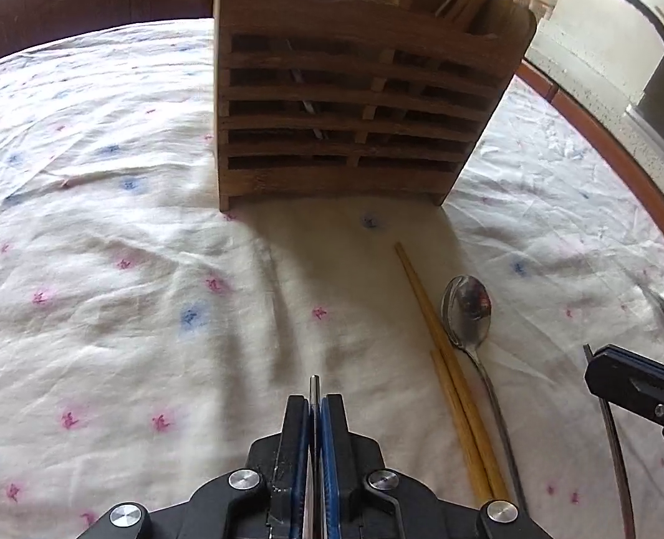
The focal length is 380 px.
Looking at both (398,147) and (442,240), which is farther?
(442,240)

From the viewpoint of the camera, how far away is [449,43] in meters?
0.149

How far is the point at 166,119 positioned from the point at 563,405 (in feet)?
1.002

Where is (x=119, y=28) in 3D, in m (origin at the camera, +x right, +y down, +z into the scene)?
(-0.244, -0.296, 0.341)

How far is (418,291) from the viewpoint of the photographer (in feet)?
0.623

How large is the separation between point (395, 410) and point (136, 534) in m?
0.116

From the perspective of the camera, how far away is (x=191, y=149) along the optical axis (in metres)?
0.222

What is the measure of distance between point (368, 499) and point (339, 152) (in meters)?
0.161

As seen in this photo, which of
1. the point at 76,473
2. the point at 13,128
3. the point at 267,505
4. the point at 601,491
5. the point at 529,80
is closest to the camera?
the point at 267,505

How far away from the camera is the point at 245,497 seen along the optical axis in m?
0.070

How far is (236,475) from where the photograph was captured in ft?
0.251

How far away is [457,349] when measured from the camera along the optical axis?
0.176 meters

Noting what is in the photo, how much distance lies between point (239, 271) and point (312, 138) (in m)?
0.074

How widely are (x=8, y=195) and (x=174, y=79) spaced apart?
168mm

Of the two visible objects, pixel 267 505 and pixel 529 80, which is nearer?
pixel 267 505

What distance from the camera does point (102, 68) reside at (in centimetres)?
28.1

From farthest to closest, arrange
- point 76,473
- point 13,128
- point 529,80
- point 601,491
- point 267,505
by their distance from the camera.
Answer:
point 529,80, point 13,128, point 601,491, point 76,473, point 267,505

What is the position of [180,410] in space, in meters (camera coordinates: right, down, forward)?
(-0.057, 0.052, 0.130)

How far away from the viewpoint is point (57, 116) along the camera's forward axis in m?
0.227

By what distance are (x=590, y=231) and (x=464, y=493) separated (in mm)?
258

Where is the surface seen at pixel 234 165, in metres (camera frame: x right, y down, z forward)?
(-0.047, -0.052, 0.180)

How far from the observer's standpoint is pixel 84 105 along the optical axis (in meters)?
0.239
